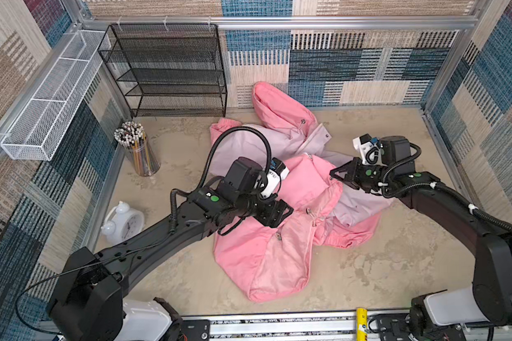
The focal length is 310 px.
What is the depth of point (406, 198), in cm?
65.3
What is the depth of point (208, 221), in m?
0.553
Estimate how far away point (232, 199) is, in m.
0.623
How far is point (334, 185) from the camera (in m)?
0.863
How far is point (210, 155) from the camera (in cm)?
68.3
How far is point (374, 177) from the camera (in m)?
0.754
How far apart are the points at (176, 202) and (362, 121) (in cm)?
84.4
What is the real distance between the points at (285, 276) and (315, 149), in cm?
41.2
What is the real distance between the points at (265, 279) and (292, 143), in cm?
42.5
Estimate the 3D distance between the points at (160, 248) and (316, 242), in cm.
48.1
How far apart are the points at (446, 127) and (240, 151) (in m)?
0.764
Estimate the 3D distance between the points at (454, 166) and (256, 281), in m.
0.796
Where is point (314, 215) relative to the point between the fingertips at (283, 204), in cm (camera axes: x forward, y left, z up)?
0.7, -8.1, -2.9
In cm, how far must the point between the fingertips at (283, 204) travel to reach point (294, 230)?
8.9
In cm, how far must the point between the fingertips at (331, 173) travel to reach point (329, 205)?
8.9
